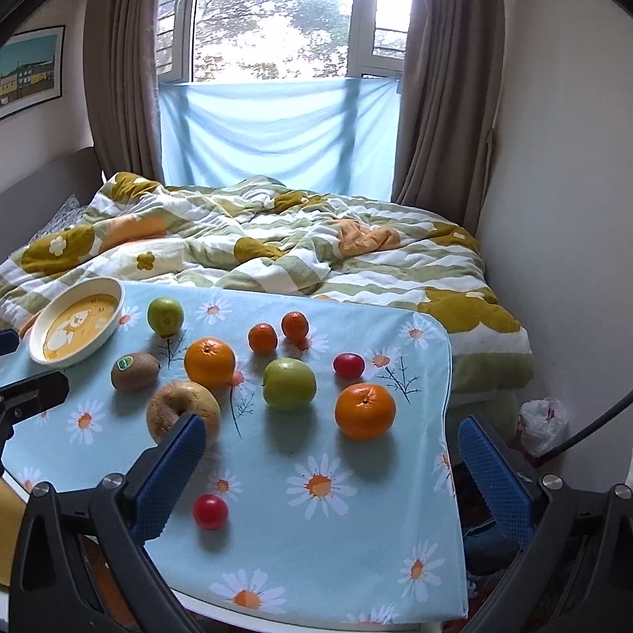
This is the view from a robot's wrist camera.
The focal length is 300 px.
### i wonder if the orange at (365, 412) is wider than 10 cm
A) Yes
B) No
B) No

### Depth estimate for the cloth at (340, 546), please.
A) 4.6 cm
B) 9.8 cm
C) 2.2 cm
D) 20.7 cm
D) 20.7 cm

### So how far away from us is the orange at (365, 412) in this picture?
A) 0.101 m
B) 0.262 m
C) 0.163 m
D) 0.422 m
B) 0.262 m

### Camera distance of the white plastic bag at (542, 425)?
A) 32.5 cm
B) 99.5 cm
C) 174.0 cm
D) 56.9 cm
D) 56.9 cm

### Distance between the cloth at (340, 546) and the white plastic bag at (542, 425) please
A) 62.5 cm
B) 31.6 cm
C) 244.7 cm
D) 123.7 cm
A) 62.5 cm

